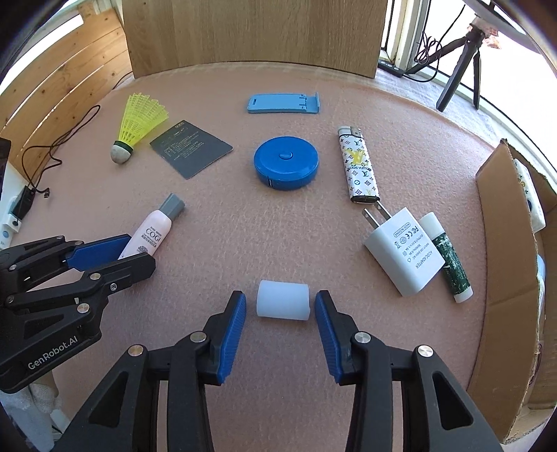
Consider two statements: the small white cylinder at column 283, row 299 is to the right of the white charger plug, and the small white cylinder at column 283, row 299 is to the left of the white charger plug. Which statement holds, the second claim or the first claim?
the second claim
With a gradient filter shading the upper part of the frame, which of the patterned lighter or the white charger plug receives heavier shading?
the patterned lighter
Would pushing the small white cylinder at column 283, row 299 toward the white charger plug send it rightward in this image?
yes
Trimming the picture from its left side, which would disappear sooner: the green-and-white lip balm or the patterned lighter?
the patterned lighter
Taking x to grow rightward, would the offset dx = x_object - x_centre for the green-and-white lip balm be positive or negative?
positive
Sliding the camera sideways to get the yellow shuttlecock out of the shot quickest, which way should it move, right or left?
right
